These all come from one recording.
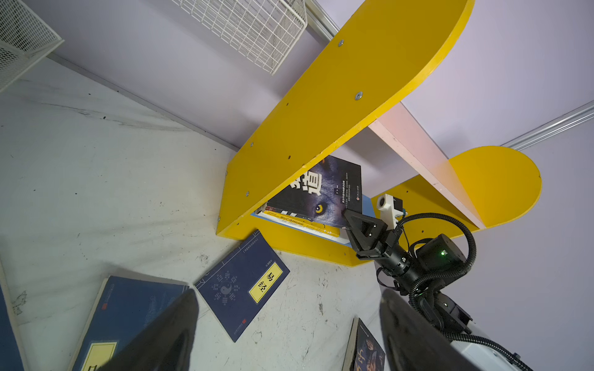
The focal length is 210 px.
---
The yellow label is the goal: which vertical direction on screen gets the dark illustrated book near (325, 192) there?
Down.
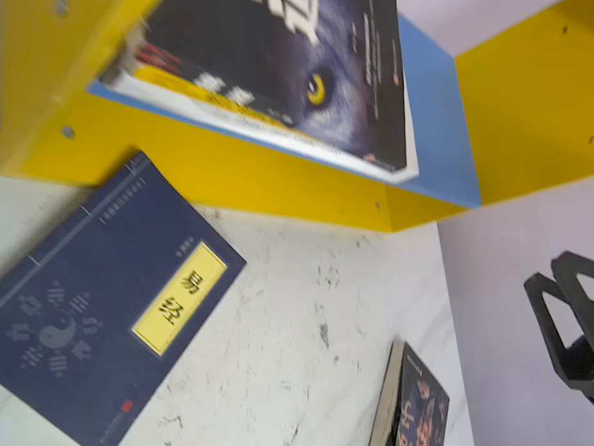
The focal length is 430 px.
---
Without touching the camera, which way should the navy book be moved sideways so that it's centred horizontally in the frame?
Right.
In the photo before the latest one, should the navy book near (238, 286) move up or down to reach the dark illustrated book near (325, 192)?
Up.
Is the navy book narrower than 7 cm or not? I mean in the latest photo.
No.
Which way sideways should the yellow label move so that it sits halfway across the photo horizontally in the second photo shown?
Right.
